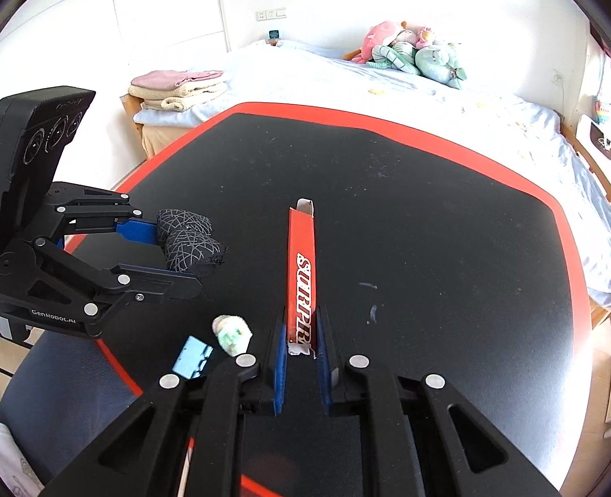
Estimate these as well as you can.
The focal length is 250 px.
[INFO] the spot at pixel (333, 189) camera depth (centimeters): 27.7
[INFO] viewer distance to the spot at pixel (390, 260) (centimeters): 21.4
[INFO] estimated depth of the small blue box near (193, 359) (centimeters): 15.8
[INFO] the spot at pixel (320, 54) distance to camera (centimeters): 115.0
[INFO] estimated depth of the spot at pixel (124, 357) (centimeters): 16.3
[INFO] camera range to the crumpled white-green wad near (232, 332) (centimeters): 16.3
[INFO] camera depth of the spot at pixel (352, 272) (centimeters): 20.9
